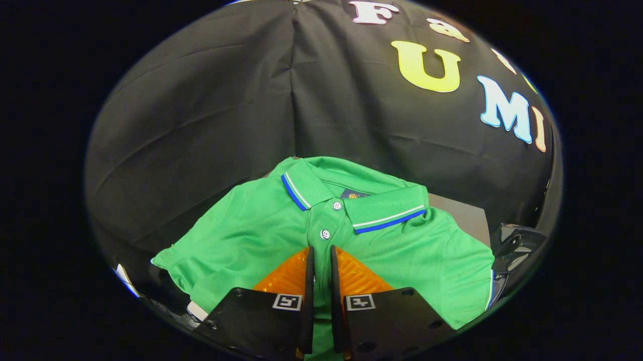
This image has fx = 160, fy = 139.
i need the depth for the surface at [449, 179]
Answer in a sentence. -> In this image, the depth of the surface at [449, 179] is roughly 62.5 centimetres.
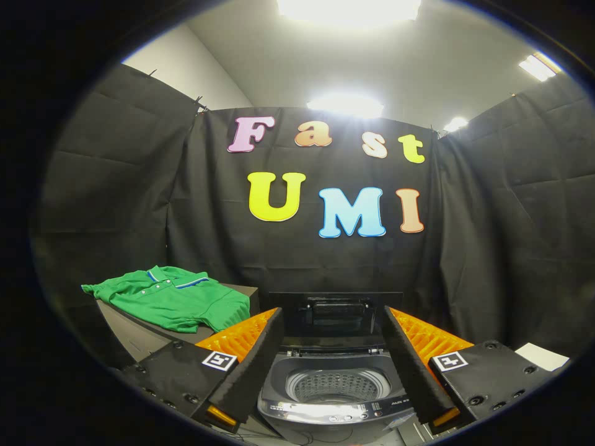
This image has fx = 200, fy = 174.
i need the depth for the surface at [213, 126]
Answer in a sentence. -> In this image, the depth of the surface at [213, 126] is roughly 115.0 centimetres.
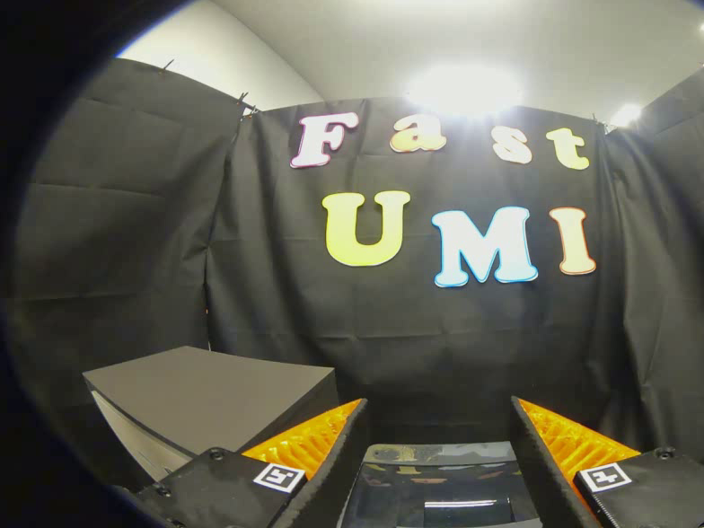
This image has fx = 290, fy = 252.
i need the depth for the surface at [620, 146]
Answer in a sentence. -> In this image, the depth of the surface at [620, 146] is roughly 80.5 centimetres.
